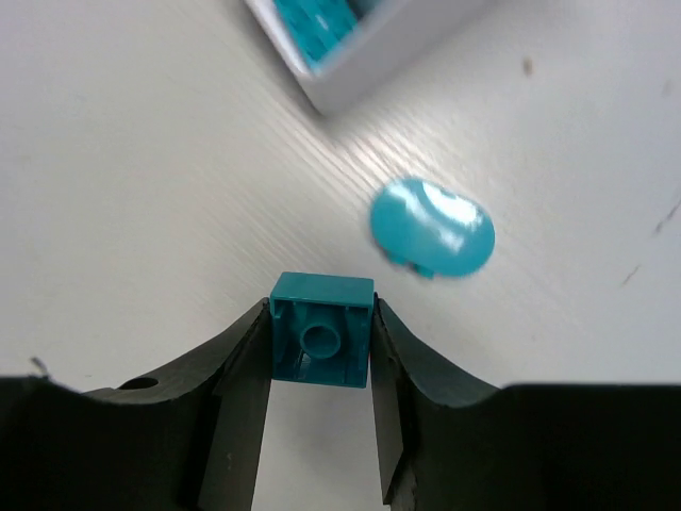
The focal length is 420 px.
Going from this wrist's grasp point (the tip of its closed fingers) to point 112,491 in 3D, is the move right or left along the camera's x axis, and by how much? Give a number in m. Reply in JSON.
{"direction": "left", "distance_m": 0.020}

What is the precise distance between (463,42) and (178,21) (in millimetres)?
159

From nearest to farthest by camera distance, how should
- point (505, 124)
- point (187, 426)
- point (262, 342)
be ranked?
point (187, 426)
point (262, 342)
point (505, 124)

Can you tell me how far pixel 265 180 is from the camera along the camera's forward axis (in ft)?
0.781

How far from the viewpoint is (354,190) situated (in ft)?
0.770

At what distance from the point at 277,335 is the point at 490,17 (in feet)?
0.665

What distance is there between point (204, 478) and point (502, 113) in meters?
0.223

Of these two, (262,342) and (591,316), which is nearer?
(262,342)

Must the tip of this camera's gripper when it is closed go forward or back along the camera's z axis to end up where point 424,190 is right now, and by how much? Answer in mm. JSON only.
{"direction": "forward", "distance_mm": 51}

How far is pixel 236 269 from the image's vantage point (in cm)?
24.4

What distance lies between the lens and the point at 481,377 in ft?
0.787

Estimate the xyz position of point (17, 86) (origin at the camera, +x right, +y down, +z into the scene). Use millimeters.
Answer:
(-191, -104, 244)

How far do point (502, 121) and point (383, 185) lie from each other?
2.86 inches

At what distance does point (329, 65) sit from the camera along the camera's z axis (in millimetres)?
157

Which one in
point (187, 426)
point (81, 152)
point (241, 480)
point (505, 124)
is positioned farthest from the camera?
point (81, 152)

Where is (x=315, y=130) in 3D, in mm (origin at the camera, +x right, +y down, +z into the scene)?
(-14, -73, 233)

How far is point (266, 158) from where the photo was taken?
23.7cm

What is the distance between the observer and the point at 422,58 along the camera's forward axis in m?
0.224

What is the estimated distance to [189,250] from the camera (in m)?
0.245

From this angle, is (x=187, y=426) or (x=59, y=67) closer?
(x=187, y=426)

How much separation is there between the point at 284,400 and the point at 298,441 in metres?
0.027

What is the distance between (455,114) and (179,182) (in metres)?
0.161

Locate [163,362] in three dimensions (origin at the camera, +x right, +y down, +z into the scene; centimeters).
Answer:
(-10.9, 6.2, 25.4)

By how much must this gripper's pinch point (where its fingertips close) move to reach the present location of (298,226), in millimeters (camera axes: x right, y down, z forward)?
(-18, -37, 90)

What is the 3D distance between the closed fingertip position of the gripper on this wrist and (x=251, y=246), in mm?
107

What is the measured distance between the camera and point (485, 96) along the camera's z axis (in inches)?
8.82
